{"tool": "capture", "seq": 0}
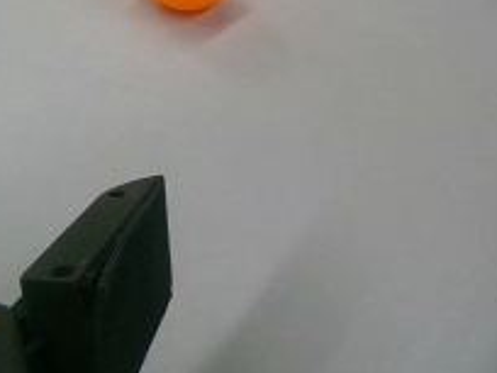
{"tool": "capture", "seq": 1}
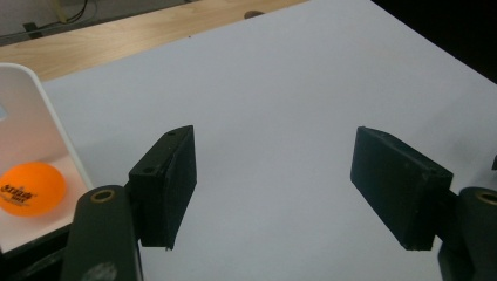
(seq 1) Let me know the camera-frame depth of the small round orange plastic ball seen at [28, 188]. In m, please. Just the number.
0.191

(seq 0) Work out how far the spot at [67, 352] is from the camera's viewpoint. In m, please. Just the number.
0.070

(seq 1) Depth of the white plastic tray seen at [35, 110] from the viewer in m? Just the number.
0.191

